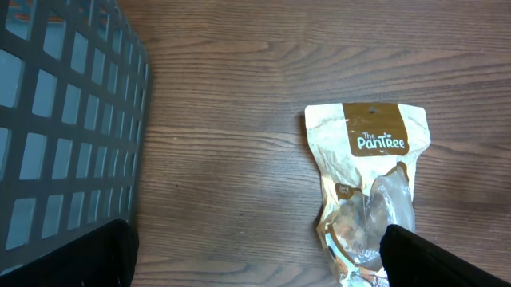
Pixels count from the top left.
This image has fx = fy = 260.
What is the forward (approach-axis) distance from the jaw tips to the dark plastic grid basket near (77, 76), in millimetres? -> 107
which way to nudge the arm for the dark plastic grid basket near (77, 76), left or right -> left
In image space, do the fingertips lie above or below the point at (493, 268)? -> above
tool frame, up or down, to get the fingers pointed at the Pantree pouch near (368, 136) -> down
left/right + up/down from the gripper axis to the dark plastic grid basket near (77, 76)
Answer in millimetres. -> 122 left; 37 up
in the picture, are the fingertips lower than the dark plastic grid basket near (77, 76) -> yes
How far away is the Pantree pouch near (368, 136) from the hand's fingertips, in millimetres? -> 227
